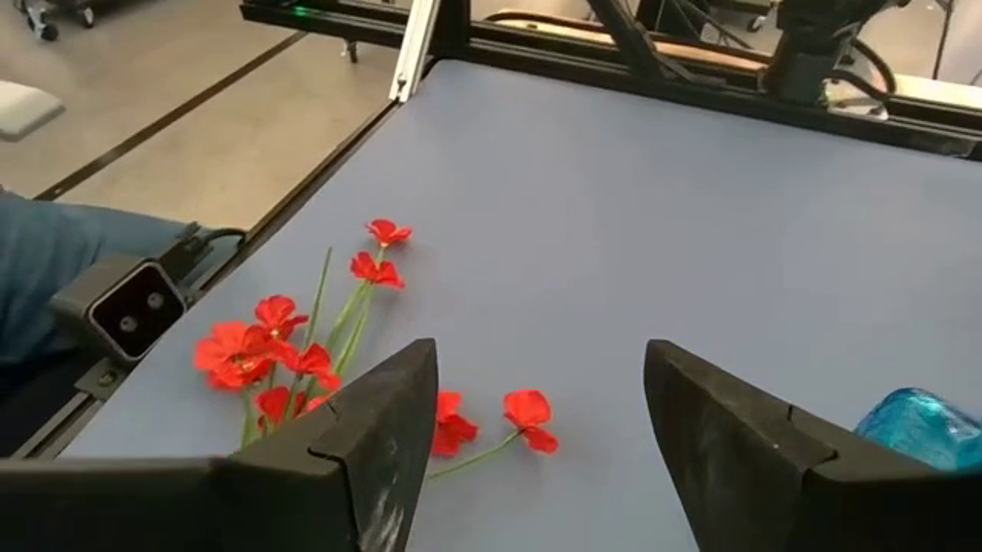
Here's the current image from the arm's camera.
Would the blue vase need a longer hook than the red bloom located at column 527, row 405 to pull it in to the camera?
no
If this image were rotated 180 degrees, on which side of the blue vase would the red bloom be, right or left?
right
Using a heat-style depth colormap where near is light and far is dark, would the red bloom or the blue vase be the lighter patch? Answer the red bloom or the blue vase.
the blue vase
If a line-scan sensor read this frame column by column starting from the right edge, which would it capture first, the red bloom or the blue vase?
the blue vase
